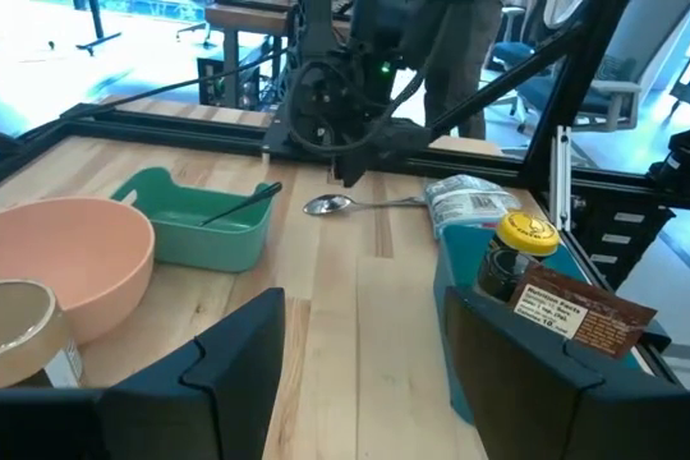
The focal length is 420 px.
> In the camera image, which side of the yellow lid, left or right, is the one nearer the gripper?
Left
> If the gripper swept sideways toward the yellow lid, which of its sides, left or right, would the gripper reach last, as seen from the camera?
Right
